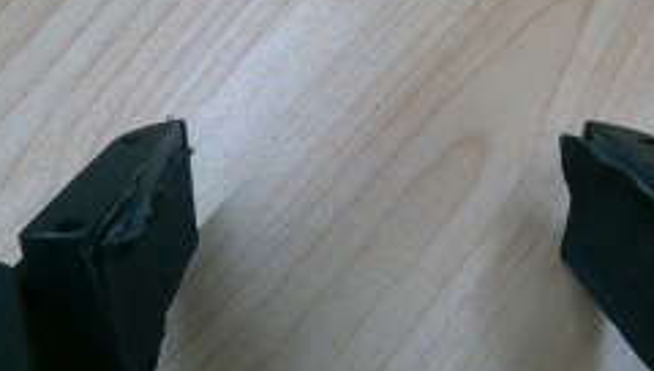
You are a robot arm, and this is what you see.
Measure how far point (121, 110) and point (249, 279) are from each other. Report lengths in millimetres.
Somewhere around 44 mm.

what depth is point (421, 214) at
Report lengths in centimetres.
10.6 cm or so.

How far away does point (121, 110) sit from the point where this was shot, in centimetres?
Around 11.7 cm.

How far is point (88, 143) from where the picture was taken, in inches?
It's roughly 4.5 in from the lens.

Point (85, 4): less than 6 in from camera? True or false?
True.

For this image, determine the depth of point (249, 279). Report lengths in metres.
About 0.102 m.

